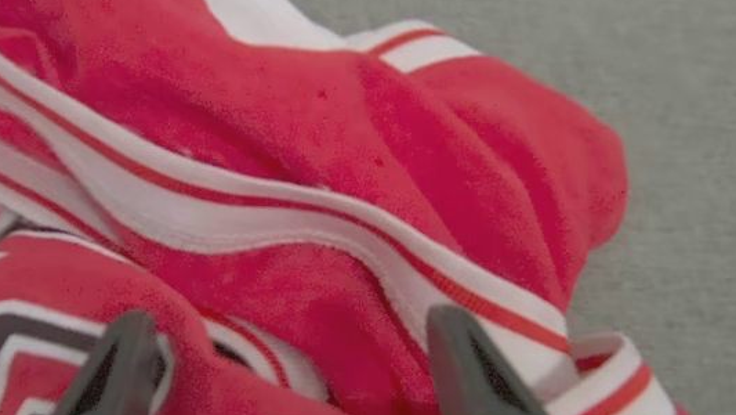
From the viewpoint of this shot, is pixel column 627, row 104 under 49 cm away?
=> yes
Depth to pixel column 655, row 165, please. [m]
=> Roughly 0.25 m from the viewpoint.
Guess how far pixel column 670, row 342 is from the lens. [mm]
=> 211 mm from the camera.
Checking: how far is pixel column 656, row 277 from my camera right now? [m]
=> Close to 0.22 m.
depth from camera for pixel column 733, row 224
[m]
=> I'd estimate 0.24 m.
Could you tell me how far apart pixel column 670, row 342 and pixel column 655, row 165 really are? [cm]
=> The distance is about 7 cm.
